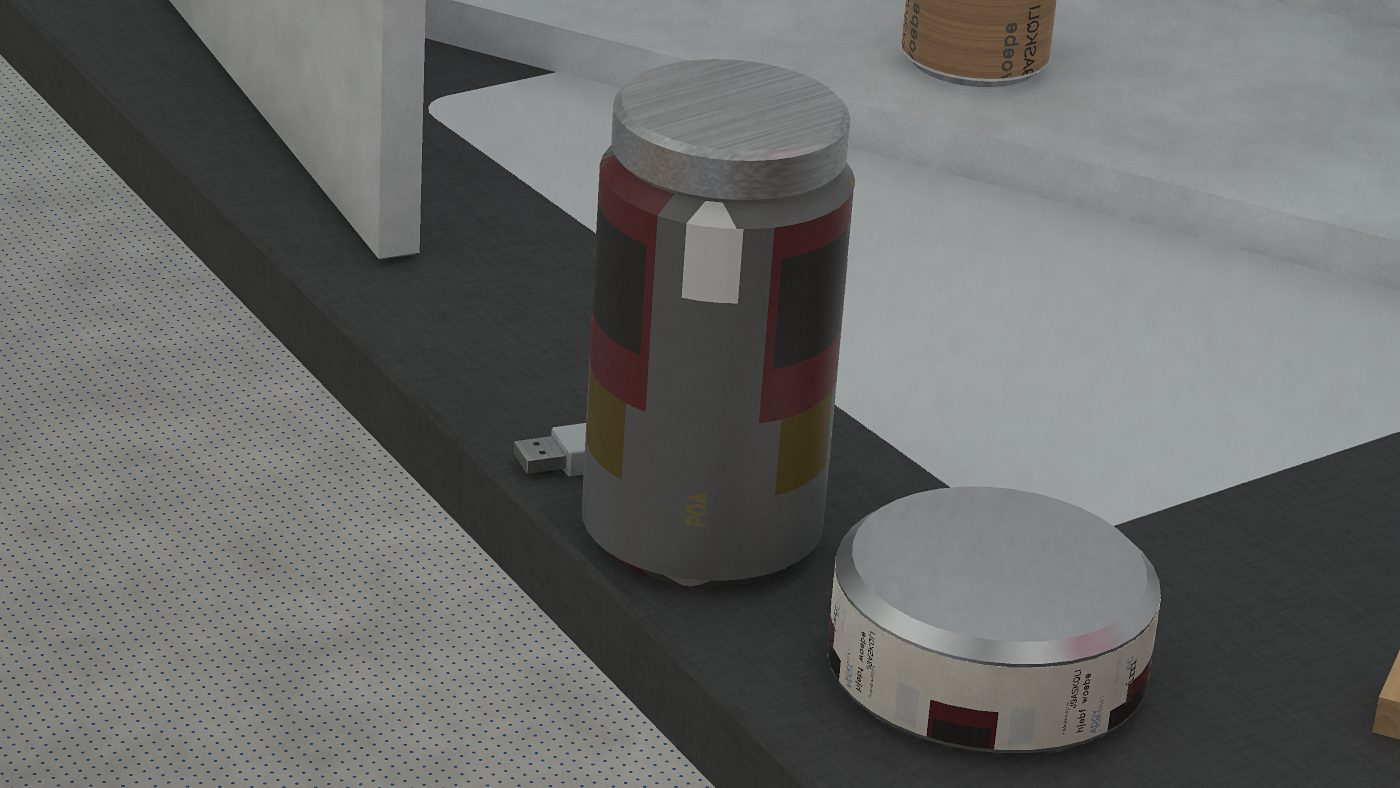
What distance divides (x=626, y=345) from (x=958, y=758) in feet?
0.459

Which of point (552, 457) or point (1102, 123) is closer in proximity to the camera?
point (552, 457)

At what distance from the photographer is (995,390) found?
1048 millimetres

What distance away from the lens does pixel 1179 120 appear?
119.3 centimetres

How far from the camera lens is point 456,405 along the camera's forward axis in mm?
1019

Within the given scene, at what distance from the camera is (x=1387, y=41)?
1.269 metres

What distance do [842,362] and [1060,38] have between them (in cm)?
24.5

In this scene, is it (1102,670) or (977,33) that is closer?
(1102,670)

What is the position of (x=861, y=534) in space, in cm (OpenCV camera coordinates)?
(4.2, 3.7, 90.0)

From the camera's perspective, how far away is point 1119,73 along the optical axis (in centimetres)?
122.7

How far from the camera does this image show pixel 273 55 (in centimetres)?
116.3

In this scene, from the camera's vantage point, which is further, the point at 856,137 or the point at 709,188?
the point at 856,137

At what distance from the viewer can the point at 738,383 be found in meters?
0.901

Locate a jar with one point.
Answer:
[716,321]

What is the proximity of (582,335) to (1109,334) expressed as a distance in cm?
16.8

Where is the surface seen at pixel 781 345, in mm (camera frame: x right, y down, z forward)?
(21, -13, 900)

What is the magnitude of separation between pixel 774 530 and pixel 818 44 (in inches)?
13.61

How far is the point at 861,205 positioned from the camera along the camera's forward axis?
1.157m
